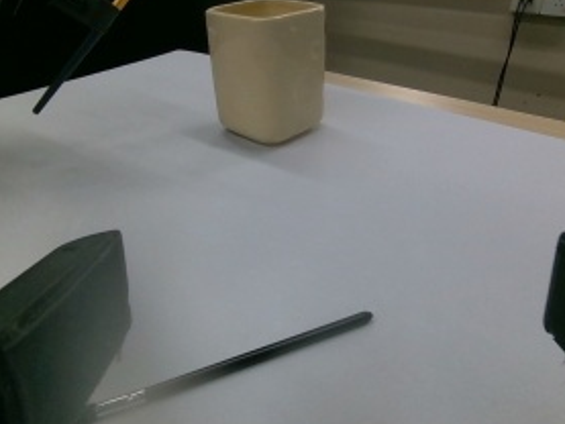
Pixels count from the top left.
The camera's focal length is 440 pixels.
Estimate depth: the surface at column 253, row 164. Tell me briefly. -> Its depth is about 37.6 cm.
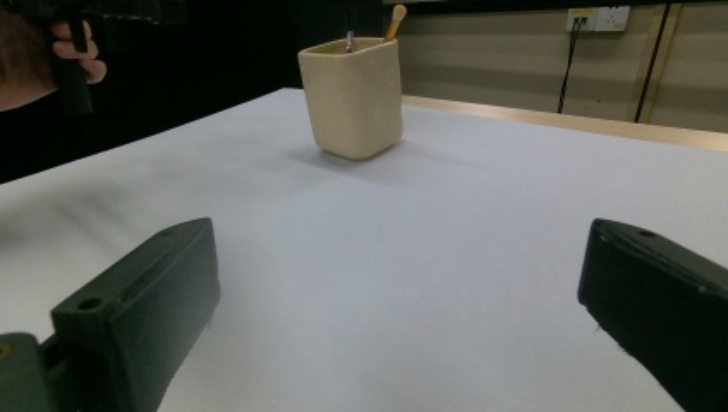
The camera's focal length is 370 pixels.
Estimate depth: the surface at column 605, row 30. Tell me briefly. -> Its depth is about 117.8 cm.
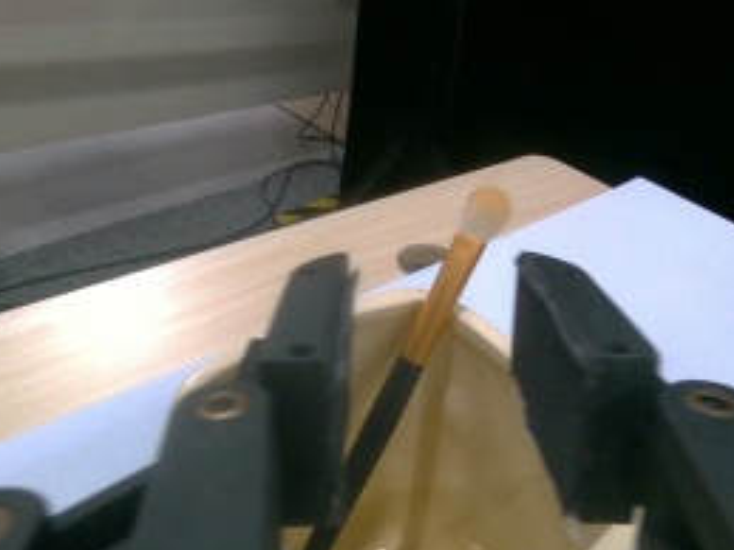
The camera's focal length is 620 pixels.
Estimate depth: the surface at column 228, row 1. Tell me briefly. -> Its depth is about 137.3 cm.
